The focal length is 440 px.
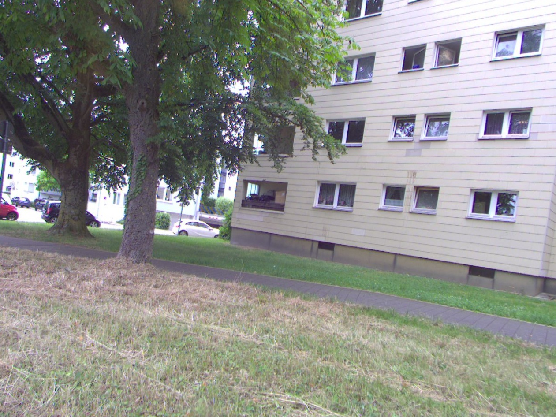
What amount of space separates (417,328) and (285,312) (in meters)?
2.17

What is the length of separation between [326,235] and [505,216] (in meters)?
6.70

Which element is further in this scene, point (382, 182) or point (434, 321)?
point (382, 182)

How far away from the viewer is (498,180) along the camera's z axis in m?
15.4

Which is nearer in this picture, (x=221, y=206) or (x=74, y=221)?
(x=74, y=221)

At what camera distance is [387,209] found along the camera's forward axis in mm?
17792

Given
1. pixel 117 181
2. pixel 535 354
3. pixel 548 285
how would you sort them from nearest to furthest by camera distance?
1. pixel 535 354
2. pixel 548 285
3. pixel 117 181

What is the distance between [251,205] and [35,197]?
201 feet

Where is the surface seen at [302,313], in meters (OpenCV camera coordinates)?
(0.35, 1.45, 6.22)

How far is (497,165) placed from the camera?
1547 cm

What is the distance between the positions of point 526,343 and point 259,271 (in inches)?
258

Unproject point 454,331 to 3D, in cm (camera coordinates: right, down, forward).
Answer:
(257, 174, 655)

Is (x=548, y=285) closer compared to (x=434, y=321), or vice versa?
(x=434, y=321)

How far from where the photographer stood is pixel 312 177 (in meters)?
19.9

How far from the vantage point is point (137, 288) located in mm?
6116

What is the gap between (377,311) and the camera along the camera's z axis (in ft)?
24.3

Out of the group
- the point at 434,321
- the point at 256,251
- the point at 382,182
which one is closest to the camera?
the point at 434,321

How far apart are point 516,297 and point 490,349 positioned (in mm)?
8410

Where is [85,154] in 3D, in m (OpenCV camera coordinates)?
(-6.95, -1.88, 15.30)

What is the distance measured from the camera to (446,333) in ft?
20.9

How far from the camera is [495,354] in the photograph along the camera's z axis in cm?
548

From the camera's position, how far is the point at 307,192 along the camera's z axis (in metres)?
20.0

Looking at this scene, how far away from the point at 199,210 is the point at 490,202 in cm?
3914
